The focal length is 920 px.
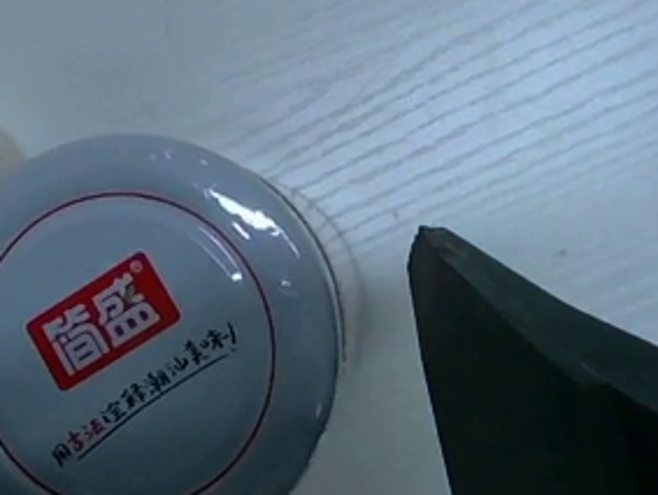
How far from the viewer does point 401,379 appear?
0.721 feet

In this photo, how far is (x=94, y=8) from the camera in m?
0.225

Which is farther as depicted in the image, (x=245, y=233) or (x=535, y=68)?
(x=535, y=68)

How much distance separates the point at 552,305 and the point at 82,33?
0.510 ft

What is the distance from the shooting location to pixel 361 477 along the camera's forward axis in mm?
221

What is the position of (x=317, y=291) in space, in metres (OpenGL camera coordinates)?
(-0.002, -0.006, -0.126)

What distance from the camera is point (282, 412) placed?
0.406ft

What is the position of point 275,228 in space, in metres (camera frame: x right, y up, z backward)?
(-0.007, 0.003, -0.125)

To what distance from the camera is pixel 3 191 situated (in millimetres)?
127

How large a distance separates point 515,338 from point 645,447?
3.0 centimetres

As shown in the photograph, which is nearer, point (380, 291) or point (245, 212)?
point (245, 212)

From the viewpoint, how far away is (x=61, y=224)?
0.125 m

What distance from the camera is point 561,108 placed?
21.9cm

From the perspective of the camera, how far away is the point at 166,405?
0.123 metres

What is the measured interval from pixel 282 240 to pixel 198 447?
29mm

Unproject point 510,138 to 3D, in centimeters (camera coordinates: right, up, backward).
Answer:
(4.2, 2.6, -21.9)

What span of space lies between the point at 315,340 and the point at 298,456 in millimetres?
15

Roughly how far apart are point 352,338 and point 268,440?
0.098 m

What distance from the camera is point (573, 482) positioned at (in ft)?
0.311

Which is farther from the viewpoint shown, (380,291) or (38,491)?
(380,291)

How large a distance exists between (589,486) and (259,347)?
0.154 feet
